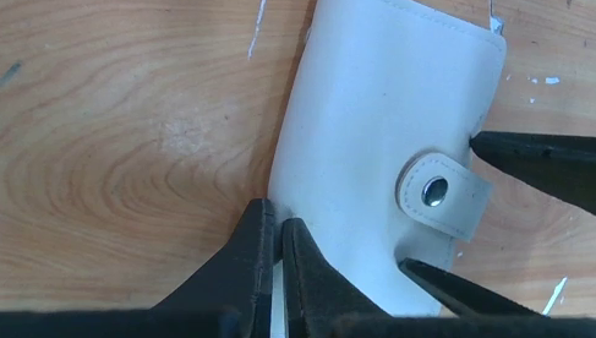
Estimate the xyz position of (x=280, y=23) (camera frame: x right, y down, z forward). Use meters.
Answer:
(-0.005, -0.040, 0.147)

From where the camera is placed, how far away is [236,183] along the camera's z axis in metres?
0.151

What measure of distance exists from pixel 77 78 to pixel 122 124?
15 mm

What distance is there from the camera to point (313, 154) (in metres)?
0.148

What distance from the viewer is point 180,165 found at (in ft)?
0.463

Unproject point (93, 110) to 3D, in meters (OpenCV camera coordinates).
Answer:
(-0.050, -0.014, 0.126)

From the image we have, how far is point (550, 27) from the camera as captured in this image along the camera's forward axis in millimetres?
204

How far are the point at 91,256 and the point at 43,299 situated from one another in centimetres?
1.5

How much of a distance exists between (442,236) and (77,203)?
0.115m

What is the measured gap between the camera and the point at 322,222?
155 millimetres

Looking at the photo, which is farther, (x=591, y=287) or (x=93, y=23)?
(x=591, y=287)

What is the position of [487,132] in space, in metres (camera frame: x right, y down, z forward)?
(0.061, -0.012, 0.171)

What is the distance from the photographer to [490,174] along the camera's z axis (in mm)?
206

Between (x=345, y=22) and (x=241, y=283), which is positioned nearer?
(x=241, y=283)

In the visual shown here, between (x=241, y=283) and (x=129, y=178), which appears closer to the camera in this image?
(x=241, y=283)

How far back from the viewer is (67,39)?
0.394ft

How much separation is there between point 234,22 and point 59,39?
44 mm

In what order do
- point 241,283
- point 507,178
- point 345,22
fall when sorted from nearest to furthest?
point 241,283
point 345,22
point 507,178

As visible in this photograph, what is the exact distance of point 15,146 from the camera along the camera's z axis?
120 mm

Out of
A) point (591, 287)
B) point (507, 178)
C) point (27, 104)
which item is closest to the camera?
point (27, 104)

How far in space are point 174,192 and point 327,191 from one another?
43mm

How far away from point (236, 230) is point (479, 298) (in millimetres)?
70

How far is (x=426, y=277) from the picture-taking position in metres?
0.160
